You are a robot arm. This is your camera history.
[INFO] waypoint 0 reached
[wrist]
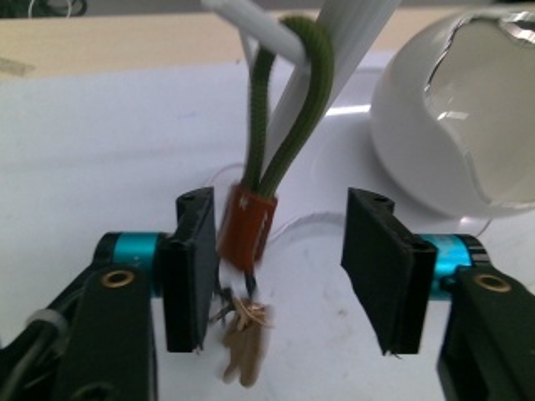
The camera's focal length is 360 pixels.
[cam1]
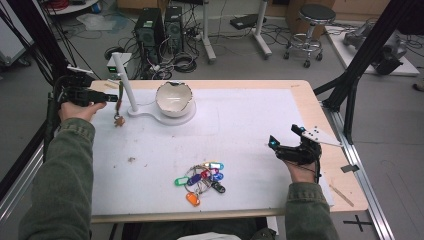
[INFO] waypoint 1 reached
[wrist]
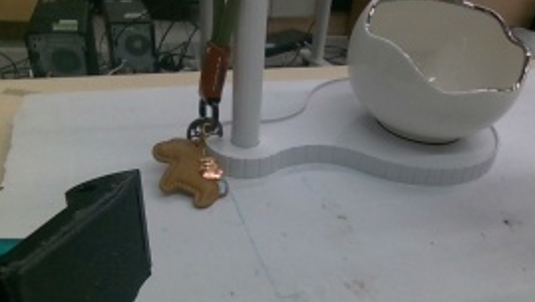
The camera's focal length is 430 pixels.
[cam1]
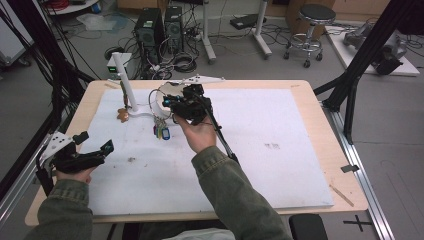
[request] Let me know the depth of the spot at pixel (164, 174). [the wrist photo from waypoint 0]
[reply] The estimated depth of the spot at pixel (164, 174) from the camera is 23.8 cm.
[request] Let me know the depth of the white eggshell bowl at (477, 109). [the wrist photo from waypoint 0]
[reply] Seen from the camera, the white eggshell bowl at (477, 109) lies at a depth of 28.4 cm.
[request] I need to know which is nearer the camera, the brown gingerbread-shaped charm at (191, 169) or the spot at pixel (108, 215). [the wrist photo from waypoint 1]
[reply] Checking the brown gingerbread-shaped charm at (191, 169) against the spot at pixel (108, 215), the one with less depth is the spot at pixel (108, 215).
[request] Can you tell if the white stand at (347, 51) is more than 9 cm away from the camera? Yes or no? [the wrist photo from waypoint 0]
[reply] Yes
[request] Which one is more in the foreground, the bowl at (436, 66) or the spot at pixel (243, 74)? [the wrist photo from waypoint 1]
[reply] Looking at the bowl at (436, 66) and the spot at pixel (243, 74), what sits nearer the lens is the spot at pixel (243, 74).
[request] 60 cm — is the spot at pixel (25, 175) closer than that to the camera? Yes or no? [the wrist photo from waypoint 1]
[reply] Yes
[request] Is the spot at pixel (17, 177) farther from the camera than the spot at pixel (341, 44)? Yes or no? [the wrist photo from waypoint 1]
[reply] No
